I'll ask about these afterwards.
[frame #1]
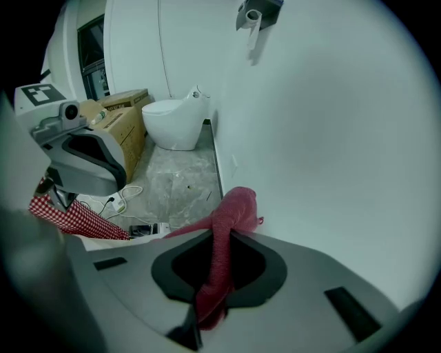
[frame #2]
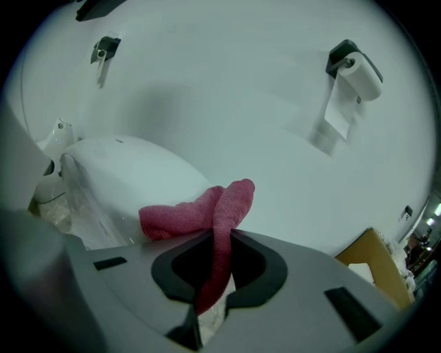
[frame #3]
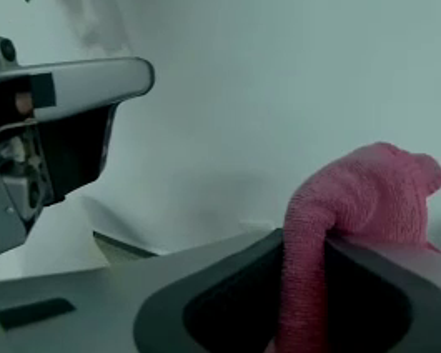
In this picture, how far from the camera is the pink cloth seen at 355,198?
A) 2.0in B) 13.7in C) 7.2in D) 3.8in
D

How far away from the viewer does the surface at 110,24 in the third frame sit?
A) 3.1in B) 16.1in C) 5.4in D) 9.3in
B

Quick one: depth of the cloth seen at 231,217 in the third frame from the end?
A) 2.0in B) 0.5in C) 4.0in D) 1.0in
C

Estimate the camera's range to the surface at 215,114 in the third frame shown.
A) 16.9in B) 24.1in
A

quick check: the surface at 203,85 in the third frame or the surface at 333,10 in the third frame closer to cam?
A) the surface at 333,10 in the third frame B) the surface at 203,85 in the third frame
A

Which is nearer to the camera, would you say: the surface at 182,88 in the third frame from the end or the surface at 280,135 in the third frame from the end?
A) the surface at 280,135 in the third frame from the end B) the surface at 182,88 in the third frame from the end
A

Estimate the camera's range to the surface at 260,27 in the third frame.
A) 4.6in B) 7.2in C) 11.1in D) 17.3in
C

